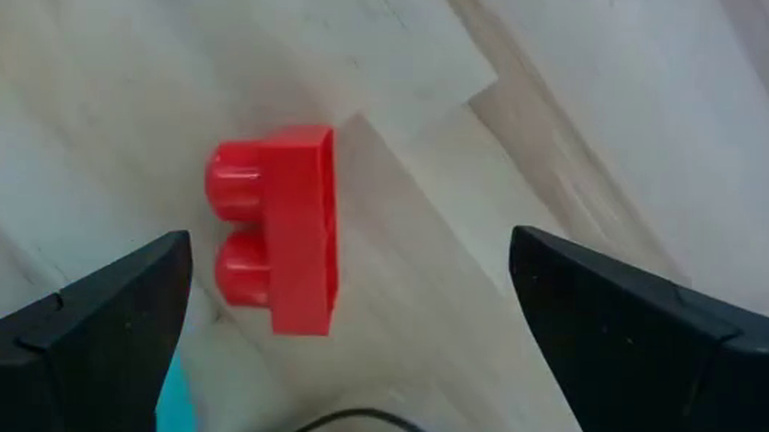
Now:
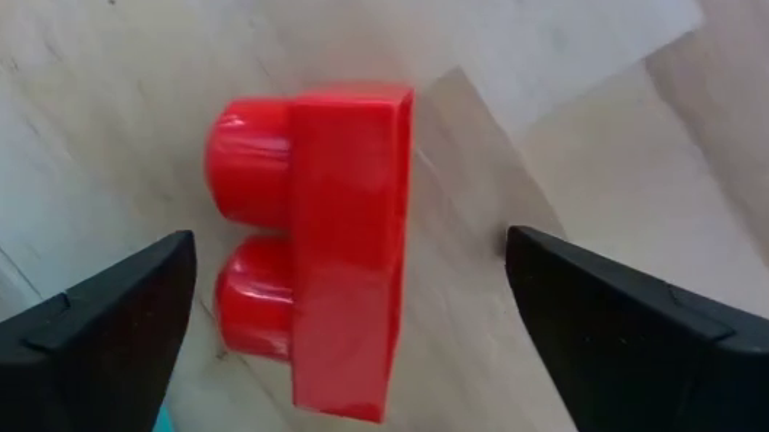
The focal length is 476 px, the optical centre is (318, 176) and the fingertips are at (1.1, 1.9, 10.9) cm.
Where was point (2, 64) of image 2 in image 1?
[52, 124]
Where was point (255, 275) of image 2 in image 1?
[242, 255]
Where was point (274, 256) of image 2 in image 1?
[252, 243]
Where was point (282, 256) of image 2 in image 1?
[260, 240]
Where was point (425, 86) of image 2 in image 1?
[340, 124]
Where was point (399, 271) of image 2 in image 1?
[332, 247]
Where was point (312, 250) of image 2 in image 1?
[277, 236]
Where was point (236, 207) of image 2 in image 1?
[227, 213]
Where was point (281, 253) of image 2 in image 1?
[257, 241]
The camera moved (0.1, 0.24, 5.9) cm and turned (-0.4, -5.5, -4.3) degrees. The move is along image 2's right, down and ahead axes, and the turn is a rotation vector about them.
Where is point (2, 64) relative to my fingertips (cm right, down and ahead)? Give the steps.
Same point in image 1: (52, 124)
Lens distortion: small
Without the rotation = (52, 124) rotated by (0.4, 5.5, 4.3) degrees = (113, 106)
Parallax in x = 113 - 2 = 111 px
Pixels from centre = 113 - 318 = -205 px
Depth = (focal length × move right - pixels from centre × move ahead) / parallax = (476 × 0.1 - (-205) × 5.9) / 111 = (47.6 - (-1209.5)) / 111 = 1257.1 / 111 = 11.3 cm
Right of the camera = (x - centre x) × depth / focal length = (2 - 318) × 11.3 / 476 = -7.5 cm
Down from the camera = (y - centre y) × depth / focal length = (64 - 176) × 11.3 / 476 = -2.7 cm
From the fingertips = (right, down, depth) - fingertips = (-7.5, -2.7, 11.3) - (1.1, 1.9, 10.9) = (-8.6, -4.6, 0.4) cm
Between the fingers? no
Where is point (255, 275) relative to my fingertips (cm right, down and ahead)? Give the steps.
Same point in image 1: (242, 255)
Lens distortion: small
Without the rotation = (242, 255) rotated by (0.4, 5.5, 4.3) degrees = (283, 247)
Parallax in x = 283 - 255 = 28 px
Pixels from centre = 283 - 318 = -35 px
Depth = (focal length × move right - pixels from centre × move ahead) / parallax = (476 × 0.1 - (-35) × 5.9) / 28 = (47.6 - (-206.5)) / 28 = 254.1 / 28 = 9.1 cm
Right of the camera = (x - centre x) × depth / focal length = (255 - 318) × 9.1 / 476 = -1.2 cm
Down from the camera = (y - centre y) × depth / focal length = (275 - 176) × 9.1 / 476 = 1.9 cm
From the fingertips = (right, down, depth) - fingertips = (-1.2, 1.9, 9.1) - (1.1, 1.9, 10.9) = (-2.3, 0.0, -1.8) cm
Between the fingers? maybe
